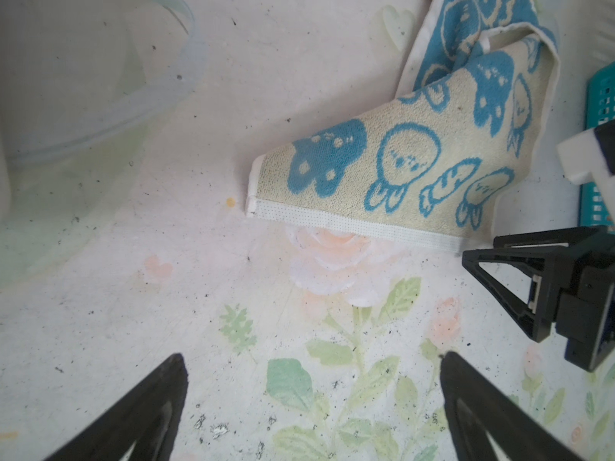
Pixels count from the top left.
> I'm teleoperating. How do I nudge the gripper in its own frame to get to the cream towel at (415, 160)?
Right 7.9 centimetres, then up 3.9 centimetres, then forward 13.5 centimetres
